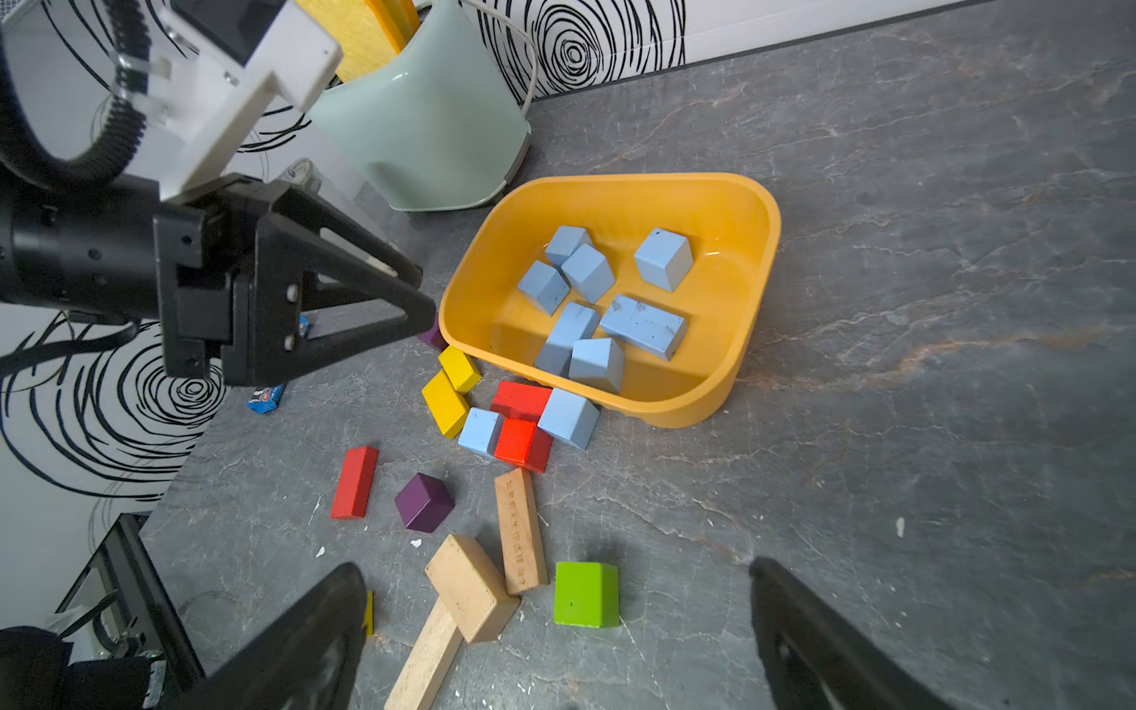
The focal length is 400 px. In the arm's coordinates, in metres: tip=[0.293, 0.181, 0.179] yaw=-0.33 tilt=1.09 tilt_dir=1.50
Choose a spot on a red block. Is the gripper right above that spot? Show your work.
Red block: pixel (349, 509)
Going straight down, the gripper lands at: (689, 605)
Gap right in the picture ≈ -0.285 m
Gap up in the picture ≈ 0.068 m
Picture right, in the arm's axes = (cos(yaw), sin(yaw)) = (cos(-0.33), sin(-0.33)) = (0.946, -0.324)
Picture up, in the arm's axes = (-sin(yaw), cos(yaw)) = (0.324, 0.946)
Move = gap right × picture right + gap up × picture up = -0.285 × (0.946, -0.324) + 0.068 × (0.324, 0.946) = (-0.248, 0.157) m
New position = tip + move = (0.293, 0.181) + (-0.248, 0.157) = (0.045, 0.338) m
Distance to move = √((-0.248)² + 0.157²) = 0.294 m
Lined up (within 0.02 m)? 0.294 ≥ 0.02, so no
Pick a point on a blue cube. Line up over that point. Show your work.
Blue cube: pixel (664, 257)
Going straight down, the gripper lands at: (689, 605)
Gap right in the picture ≈ 0.023 m (measured in the arm's xy plane; from this camera angle, the point appears left of the landing spot)
Gap up in the picture ≈ 0.208 m
Picture right, in the arm's axes = (cos(yaw), sin(yaw)) = (cos(-0.33), sin(-0.33)) = (0.946, -0.324)
Picture up, in the arm's axes = (-sin(yaw), cos(yaw)) = (0.324, 0.946)
Move = gap right × picture right + gap up × picture up = 0.023 × (0.946, -0.324) + 0.208 × (0.324, 0.946) = (0.089, 0.189) m
New position = tip + move = (0.293, 0.181) + (0.089, 0.189) = (0.382, 0.370) m
Distance to move = √(0.089² + 0.189²) = 0.209 m
Already lined up (within 0.02 m)? 0.209 ≥ 0.02, so no
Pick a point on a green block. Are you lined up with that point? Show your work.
Green block: pixel (586, 580)
Going straight down, the gripper lands at: (689, 605)
Gap right in the picture ≈ -0.051 m
Gap up in the picture ≈ 0.010 m
Picture right, in the arm's axes = (cos(yaw), sin(yaw)) = (cos(-0.33), sin(-0.33)) = (0.946, -0.324)
Picture up, in the arm's axes = (-sin(yaw), cos(yaw)) = (0.324, 0.946)
Move = gap right × picture right + gap up × picture up = -0.051 × (0.946, -0.324) + 0.010 × (0.324, 0.946) = (-0.045, 0.026) m
New position = tip + move = (0.293, 0.181) + (-0.045, 0.026) = (0.248, 0.207) m
Distance to move = √((-0.045)² + 0.026²) = 0.052 m
Lined up (within 0.02 m)? 0.052 ≥ 0.02, so no
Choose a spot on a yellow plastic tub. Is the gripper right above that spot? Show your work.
Yellow plastic tub: pixel (716, 208)
Going straight down, the gripper lands at: (689, 605)
Gap right in the picture ≈ 0.065 m
Gap up in the picture ≈ 0.225 m
Picture right, in the arm's axes = (cos(yaw), sin(yaw)) = (cos(-0.33), sin(-0.33)) = (0.946, -0.324)
Picture up, in the arm's axes = (-sin(yaw), cos(yaw)) = (0.324, 0.946)
Move = gap right × picture right + gap up × picture up = 0.065 × (0.946, -0.324) + 0.225 × (0.324, 0.946) = (0.134, 0.192) m
New position = tip + move = (0.293, 0.181) + (0.134, 0.192) = (0.427, 0.373) m
Distance to move = √(0.134² + 0.192²) = 0.234 m
Lined up (within 0.02 m)? 0.234 ≥ 0.02, so no
